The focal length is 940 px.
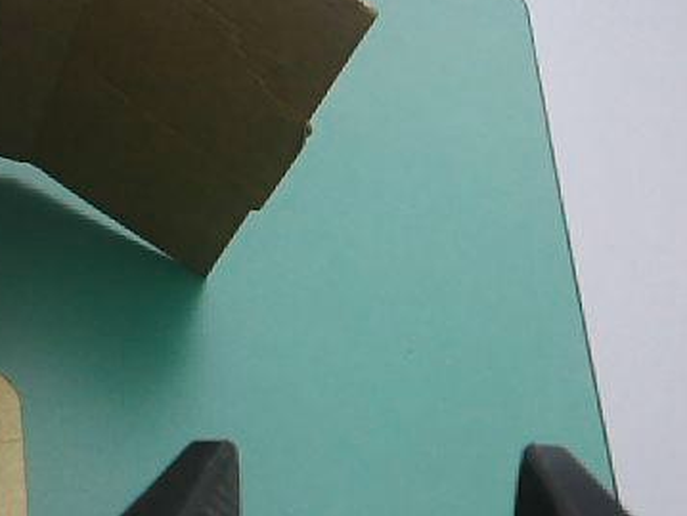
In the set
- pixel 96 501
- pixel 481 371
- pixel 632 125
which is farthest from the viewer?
pixel 632 125

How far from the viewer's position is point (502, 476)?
428 mm

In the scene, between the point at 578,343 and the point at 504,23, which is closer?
the point at 578,343

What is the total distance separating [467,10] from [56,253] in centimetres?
34.8

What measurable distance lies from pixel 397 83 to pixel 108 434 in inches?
11.29

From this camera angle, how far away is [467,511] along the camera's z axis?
1.349 feet

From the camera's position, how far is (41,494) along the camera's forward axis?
0.361m

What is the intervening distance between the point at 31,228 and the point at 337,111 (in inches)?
7.47

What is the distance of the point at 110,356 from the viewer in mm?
398

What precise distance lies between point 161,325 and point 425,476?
0.437 ft

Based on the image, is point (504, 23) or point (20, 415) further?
point (504, 23)

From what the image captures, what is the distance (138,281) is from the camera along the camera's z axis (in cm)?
42.3

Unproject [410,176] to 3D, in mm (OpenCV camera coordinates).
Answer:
(37, -45, 524)

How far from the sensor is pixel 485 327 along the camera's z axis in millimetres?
477

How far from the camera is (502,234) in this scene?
1.711 ft

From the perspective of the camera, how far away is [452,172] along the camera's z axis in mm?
537

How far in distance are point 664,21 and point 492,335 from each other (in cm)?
39.1

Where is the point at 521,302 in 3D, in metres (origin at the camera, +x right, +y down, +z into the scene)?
(0.094, 0.024, 0.495)

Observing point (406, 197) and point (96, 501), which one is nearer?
point (96, 501)

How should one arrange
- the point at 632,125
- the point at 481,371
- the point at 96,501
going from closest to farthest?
the point at 96,501
the point at 481,371
the point at 632,125

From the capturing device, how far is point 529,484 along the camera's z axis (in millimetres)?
112

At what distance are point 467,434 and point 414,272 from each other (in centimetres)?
9.1

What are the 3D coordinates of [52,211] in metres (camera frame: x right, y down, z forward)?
(-0.131, -0.021, 0.430)
